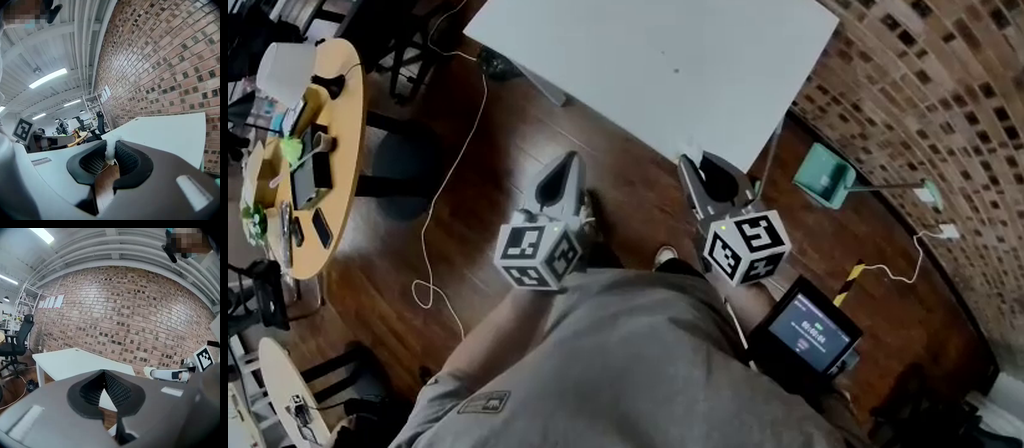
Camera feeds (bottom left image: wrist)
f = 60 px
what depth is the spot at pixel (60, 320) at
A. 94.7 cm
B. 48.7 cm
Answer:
A. 94.7 cm
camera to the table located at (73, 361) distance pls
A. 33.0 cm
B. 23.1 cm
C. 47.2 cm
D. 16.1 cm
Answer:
C. 47.2 cm
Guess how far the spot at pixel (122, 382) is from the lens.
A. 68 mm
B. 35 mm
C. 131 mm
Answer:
A. 68 mm
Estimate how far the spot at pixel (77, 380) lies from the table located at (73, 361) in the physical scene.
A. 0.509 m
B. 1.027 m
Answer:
A. 0.509 m
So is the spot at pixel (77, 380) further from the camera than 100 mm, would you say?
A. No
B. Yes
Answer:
A. No
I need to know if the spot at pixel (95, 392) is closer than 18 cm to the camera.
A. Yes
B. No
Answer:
A. Yes
